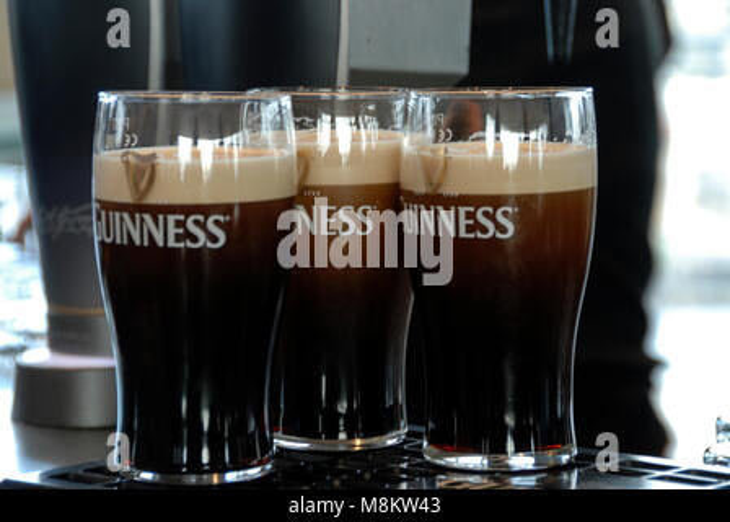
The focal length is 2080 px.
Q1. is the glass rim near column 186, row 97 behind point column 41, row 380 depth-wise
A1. no

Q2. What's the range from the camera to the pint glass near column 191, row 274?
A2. around 853 mm

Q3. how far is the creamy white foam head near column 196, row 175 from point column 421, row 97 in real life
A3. around 107 mm

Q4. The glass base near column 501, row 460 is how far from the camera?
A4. around 885 mm

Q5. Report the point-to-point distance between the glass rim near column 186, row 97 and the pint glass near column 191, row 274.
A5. around 73 mm

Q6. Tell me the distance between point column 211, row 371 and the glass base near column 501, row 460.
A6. around 130 mm

